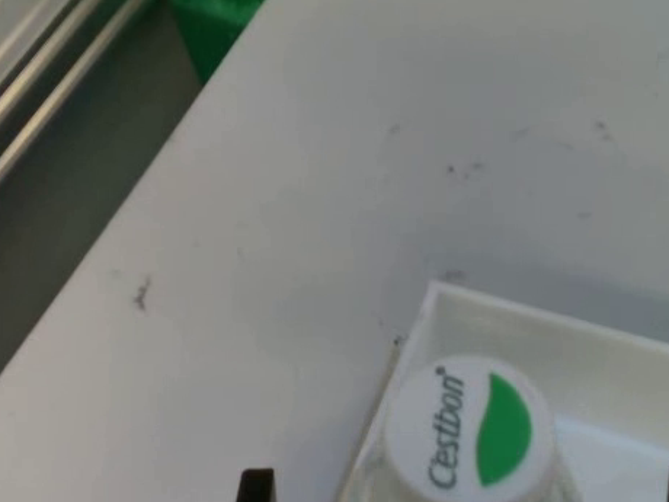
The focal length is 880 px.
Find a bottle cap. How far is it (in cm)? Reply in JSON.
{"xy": [470, 438], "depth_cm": 16.3}
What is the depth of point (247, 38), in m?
0.490
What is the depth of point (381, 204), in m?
0.424
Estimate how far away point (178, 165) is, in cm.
45.7
